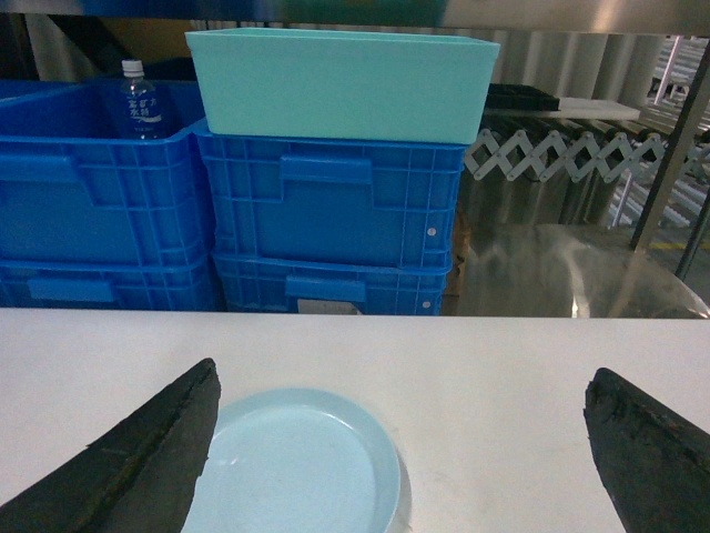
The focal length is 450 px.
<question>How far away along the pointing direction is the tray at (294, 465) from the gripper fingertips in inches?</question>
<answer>Still 6.4 inches.</answer>
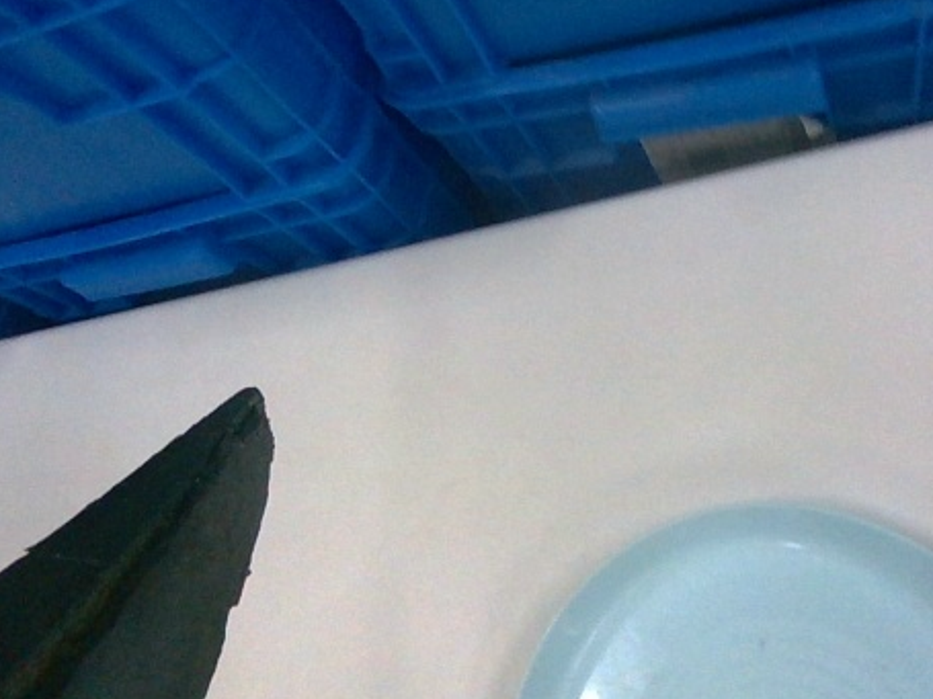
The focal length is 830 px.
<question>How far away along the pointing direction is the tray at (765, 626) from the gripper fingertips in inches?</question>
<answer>Still 4.0 inches.</answer>
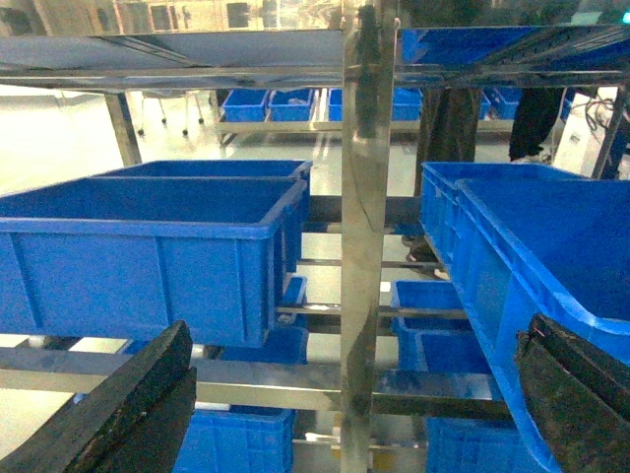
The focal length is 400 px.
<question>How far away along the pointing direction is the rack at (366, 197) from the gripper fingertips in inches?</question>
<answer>Still 9.4 inches.</answer>
